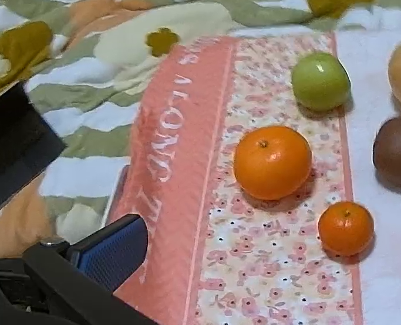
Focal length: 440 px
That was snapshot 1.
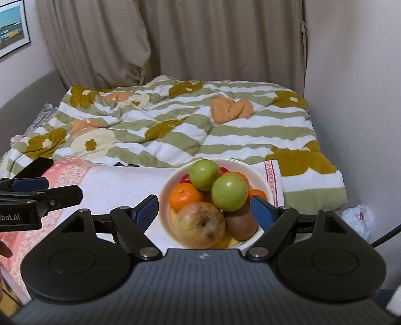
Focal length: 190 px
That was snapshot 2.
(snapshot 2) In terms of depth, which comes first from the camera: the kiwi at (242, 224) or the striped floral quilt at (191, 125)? The kiwi.
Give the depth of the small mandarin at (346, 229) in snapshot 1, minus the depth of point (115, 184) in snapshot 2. -13.0 centimetres.
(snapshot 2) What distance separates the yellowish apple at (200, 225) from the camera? 23.9 centimetres.
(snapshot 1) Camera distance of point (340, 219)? 27.1 centimetres.
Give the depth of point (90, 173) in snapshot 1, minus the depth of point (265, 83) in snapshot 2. -49.2 centimetres.
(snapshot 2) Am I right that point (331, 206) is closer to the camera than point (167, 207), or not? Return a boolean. False
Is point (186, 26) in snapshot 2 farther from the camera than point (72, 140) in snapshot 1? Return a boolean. True
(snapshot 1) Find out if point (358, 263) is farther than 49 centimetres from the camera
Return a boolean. False
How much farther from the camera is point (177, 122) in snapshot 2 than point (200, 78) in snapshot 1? 41.8 centimetres.
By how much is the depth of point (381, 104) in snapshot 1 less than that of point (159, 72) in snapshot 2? 99.8 centimetres.
